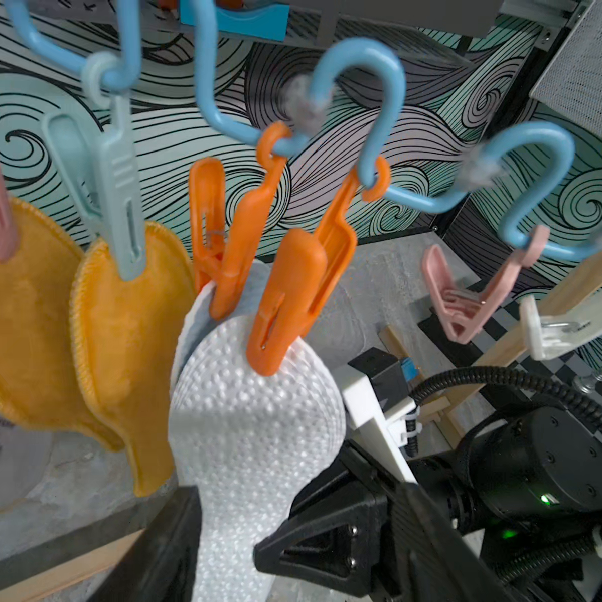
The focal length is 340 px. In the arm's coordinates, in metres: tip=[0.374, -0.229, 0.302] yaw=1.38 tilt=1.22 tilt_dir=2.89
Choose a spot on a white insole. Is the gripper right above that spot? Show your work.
White insole: at (253, 417)
Spot straight below the gripper: (248, 575)
Gap right in the image ≈ -0.012 m
Gap up in the image ≈ 0.036 m
Image right, in the arm's axes = (cos(yaw), sin(yaw)) = (cos(1.38), sin(1.38)) = (0.190, 0.982)
Image up, in the arm's axes = (-sin(yaw), cos(yaw)) = (-0.982, 0.190)
Move = gap right * image right + gap up * image up = -0.012 * (0.190, 0.982) + 0.036 * (-0.982, 0.190) = (-0.038, -0.005) m
Goal = tip + move = (0.374, -0.229) + (-0.038, -0.005) = (0.336, -0.234) m
Distance to move = sqrt((-0.038)^2 + (-0.005)^2) = 0.038 m
Lined up (within 0.02 m)? 0.038 >= 0.02, so no
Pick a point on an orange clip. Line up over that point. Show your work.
Orange clip: at (289, 307)
Spot straight below the gripper: (248, 575)
Gap right in the image ≈ -0.007 m (measured in the arm's xy plane; from this camera angle, the point appears right of the landing spot)
Gap up in the image ≈ 0.038 m
Image right, in the arm's axes = (cos(yaw), sin(yaw)) = (cos(1.38), sin(1.38)) = (0.190, 0.982)
Image up, in the arm's axes = (-sin(yaw), cos(yaw)) = (-0.982, 0.190)
Move = gap right * image right + gap up * image up = -0.007 * (0.190, 0.982) + 0.038 * (-0.982, 0.190) = (-0.039, 0.000) m
Goal = tip + move = (0.374, -0.229) + (-0.039, 0.000) = (0.335, -0.229) m
Distance to move = sqrt((-0.039)^2 + 0.000^2) = 0.039 m
Lined up before moving (within 0.02 m)? 0.039 >= 0.02, so no
